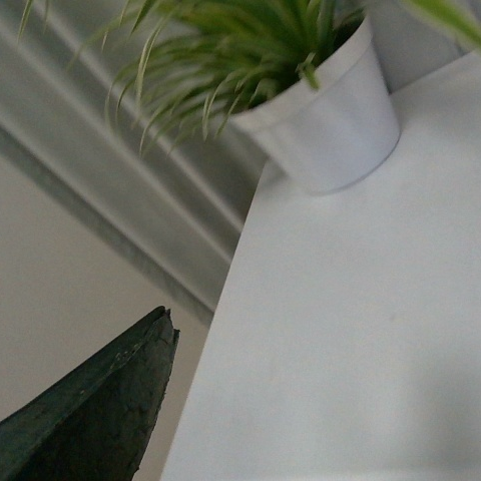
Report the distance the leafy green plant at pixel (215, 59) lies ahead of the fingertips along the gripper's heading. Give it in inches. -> 12.7
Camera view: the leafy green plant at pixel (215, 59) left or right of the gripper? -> left
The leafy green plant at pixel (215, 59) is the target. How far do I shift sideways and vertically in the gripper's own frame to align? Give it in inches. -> 3.2 to the left, 1.3 up
